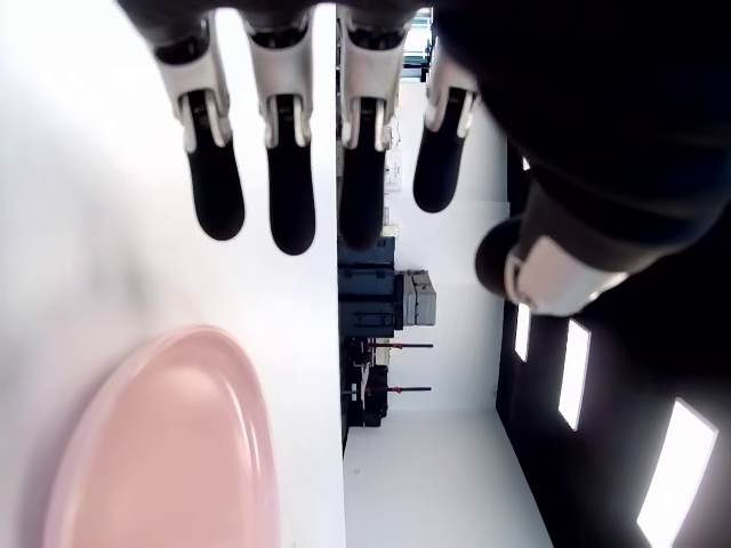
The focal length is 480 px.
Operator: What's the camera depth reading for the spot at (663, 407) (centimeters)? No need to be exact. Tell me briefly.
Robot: Depth: 235 centimeters.
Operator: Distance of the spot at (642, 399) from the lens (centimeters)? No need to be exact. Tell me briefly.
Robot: That's 254 centimeters.
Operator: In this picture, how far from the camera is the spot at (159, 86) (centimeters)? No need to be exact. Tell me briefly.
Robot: It's about 16 centimeters away.
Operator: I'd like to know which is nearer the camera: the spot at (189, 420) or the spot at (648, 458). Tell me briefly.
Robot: That would be the spot at (189, 420).
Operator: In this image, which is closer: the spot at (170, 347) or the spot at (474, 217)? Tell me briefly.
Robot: The spot at (170, 347), I think.
